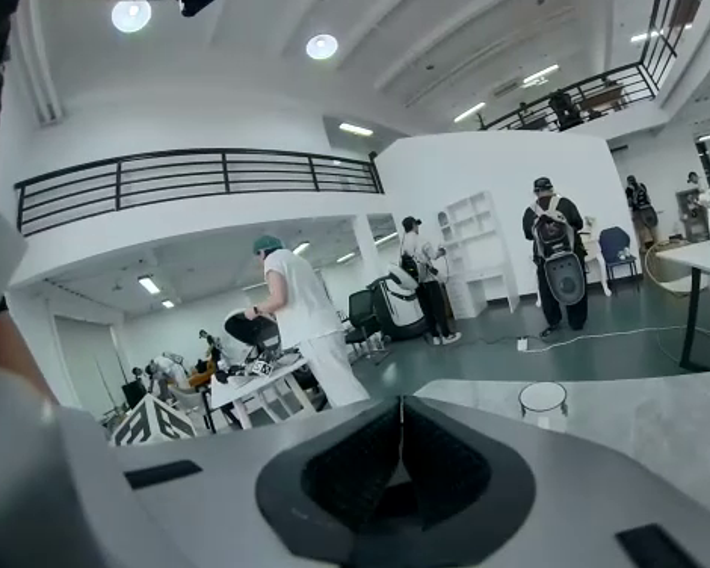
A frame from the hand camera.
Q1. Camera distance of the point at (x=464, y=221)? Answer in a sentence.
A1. I'd say 3.55m.

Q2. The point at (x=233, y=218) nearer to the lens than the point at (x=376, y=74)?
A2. yes

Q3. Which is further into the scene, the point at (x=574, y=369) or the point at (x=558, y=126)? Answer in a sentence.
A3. It would be the point at (x=558, y=126).

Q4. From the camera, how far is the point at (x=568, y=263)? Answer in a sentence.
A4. It's roughly 1.52m from the lens.

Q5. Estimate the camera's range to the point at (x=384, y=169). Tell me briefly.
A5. Looks like 4.72m.

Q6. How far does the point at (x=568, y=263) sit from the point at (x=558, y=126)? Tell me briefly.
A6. 4.31m

